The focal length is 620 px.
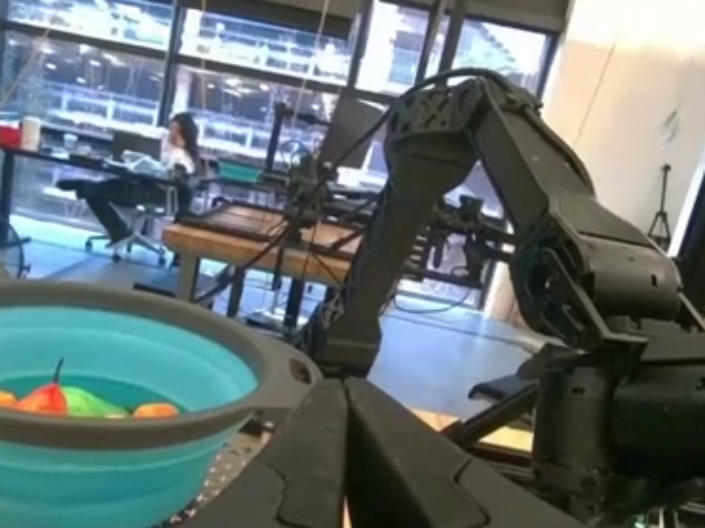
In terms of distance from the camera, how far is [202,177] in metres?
3.495

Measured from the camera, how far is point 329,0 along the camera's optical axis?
3918mm

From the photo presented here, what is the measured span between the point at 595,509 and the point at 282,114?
8.999 feet

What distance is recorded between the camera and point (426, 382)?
3.086m

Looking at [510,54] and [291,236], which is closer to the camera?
[291,236]

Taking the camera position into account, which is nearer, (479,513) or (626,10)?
(479,513)

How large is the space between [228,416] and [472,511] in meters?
0.215

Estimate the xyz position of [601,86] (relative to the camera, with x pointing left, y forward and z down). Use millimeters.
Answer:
(-1514, 3988, -1085)

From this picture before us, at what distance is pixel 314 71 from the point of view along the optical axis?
400.1 centimetres

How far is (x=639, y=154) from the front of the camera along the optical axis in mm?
4050

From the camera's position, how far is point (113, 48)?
13.261 feet

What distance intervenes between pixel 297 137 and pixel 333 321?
2371mm

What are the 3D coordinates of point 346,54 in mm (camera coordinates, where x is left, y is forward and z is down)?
(49, 3977, -1323)

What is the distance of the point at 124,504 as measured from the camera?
25.9 cm

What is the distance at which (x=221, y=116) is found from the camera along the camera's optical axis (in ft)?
13.425

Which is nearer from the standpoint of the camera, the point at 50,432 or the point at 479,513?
the point at 479,513

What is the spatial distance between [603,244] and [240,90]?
3.991m
